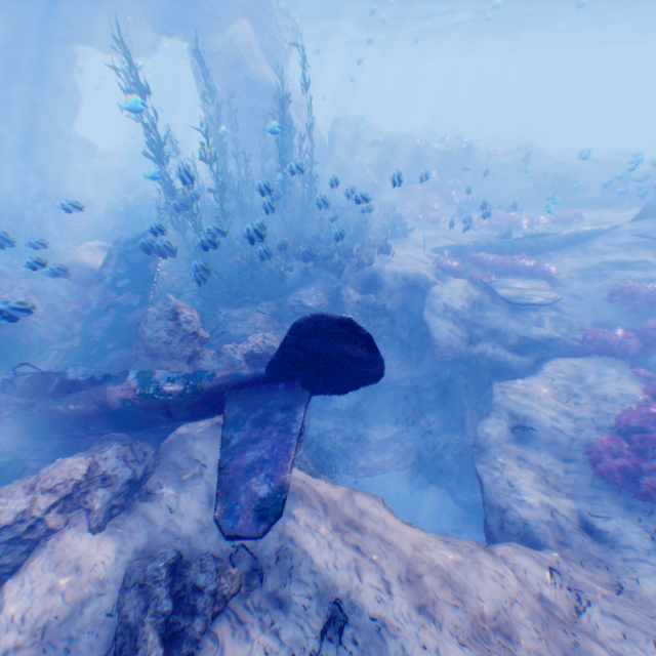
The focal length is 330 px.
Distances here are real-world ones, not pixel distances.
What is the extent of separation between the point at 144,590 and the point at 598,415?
10.3 meters

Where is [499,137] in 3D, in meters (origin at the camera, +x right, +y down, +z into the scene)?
(23.05, -25.52, 44.03)

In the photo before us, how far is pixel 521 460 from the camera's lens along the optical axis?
26.8ft

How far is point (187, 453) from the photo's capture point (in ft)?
21.3

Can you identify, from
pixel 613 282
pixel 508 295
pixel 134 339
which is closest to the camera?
pixel 134 339

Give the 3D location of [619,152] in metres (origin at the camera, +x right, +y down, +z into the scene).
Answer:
(26.35, -15.89, 29.64)

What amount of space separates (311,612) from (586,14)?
154ft

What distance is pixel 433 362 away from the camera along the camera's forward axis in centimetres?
1427

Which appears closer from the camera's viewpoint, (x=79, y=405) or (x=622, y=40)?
(x=79, y=405)

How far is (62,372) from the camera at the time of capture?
6355 millimetres

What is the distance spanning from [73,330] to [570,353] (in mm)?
15747

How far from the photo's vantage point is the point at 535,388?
9562 mm

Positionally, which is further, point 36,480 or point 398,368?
point 398,368

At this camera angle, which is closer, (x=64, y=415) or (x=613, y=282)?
(x=64, y=415)

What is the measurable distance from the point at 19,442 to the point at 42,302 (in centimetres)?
586

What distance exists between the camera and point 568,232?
1528 centimetres

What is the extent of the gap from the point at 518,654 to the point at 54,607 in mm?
6049

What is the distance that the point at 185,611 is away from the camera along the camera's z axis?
3.97 metres

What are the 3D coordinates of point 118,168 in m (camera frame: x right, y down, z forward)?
(-17.31, -13.17, 27.09)

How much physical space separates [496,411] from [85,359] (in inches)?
444

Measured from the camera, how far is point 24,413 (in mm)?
6684

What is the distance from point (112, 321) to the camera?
31.7ft

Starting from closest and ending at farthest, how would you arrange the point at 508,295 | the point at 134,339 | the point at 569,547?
the point at 569,547 < the point at 134,339 < the point at 508,295
